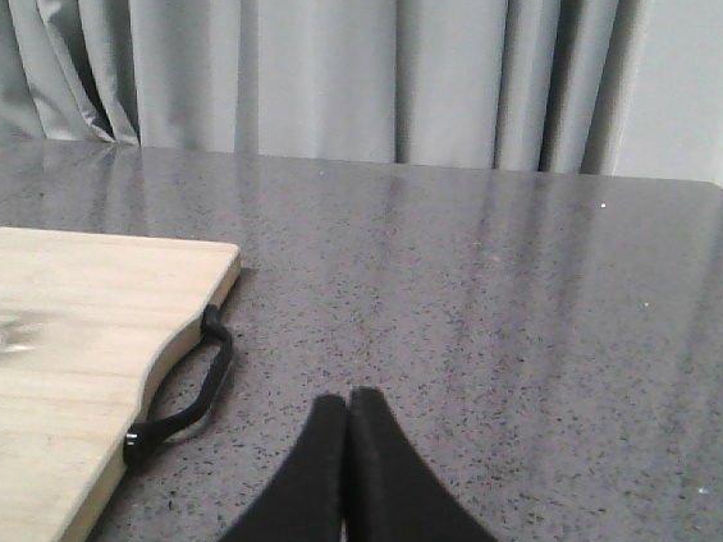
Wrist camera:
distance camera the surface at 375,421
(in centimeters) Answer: 9.9 centimeters
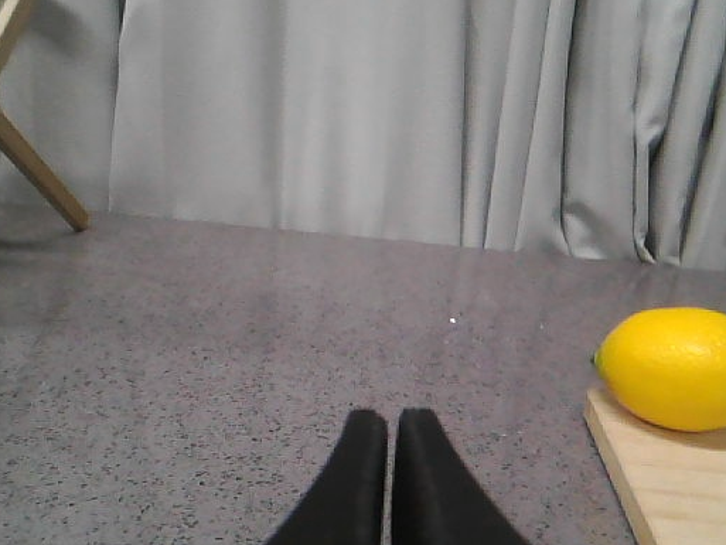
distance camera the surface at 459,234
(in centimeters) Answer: 74.7 centimeters
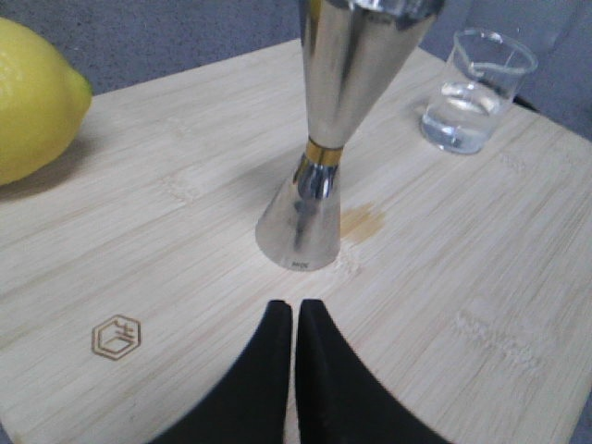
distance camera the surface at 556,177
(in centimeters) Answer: 29.9 centimeters
